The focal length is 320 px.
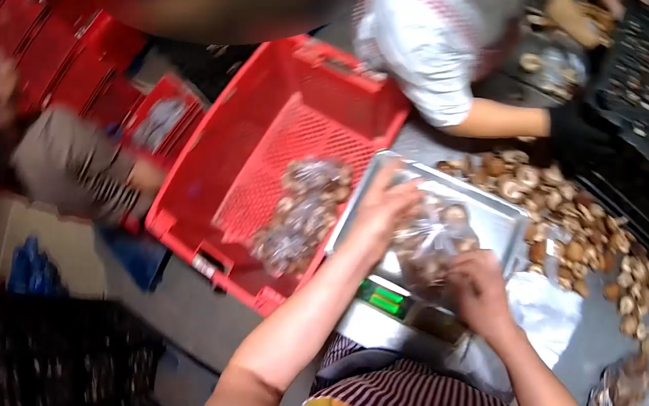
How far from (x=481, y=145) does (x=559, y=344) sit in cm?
50.3

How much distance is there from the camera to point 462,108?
1.715ft

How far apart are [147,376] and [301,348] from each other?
159.4cm

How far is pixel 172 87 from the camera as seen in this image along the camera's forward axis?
164.7 centimetres

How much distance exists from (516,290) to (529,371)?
24.4cm

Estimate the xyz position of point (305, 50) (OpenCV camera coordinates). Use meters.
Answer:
(-0.055, -0.390, 0.745)

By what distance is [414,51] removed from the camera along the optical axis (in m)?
0.418

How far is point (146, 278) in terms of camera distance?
170.8cm

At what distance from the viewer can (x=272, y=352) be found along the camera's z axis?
357 mm

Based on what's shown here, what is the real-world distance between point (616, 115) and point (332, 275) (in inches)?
20.10

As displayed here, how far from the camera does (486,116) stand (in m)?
0.500

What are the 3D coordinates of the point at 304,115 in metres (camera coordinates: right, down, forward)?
(-0.071, -0.294, 1.033)

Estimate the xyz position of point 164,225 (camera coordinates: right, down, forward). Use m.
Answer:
(-0.391, 0.055, 0.699)

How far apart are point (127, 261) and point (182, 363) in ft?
2.564

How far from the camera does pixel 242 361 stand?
35.5cm

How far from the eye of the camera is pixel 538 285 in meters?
0.524

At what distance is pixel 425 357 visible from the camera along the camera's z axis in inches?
23.59
